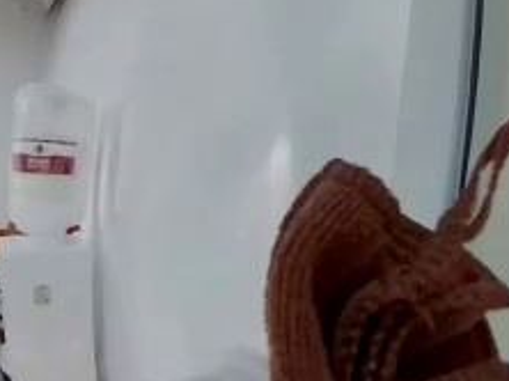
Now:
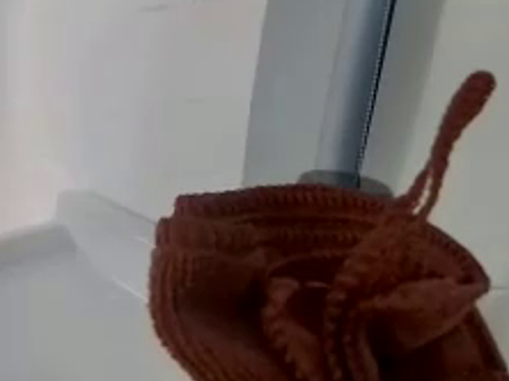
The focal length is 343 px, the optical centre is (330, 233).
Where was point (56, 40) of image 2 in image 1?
[209, 231]
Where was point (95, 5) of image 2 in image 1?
[245, 220]
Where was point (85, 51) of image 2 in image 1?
[238, 251]
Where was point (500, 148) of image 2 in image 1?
out of view
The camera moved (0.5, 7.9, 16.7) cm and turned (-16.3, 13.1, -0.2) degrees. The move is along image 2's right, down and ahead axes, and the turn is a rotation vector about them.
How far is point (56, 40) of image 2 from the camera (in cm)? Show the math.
In image 1: (209, 231)
Lens distortion: too large to triangulate
Depth by eye ≈ 32.6 cm
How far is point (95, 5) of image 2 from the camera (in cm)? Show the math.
In image 1: (245, 220)
Lens distortion: too large to triangulate
Depth by eye ≈ 28.1 cm
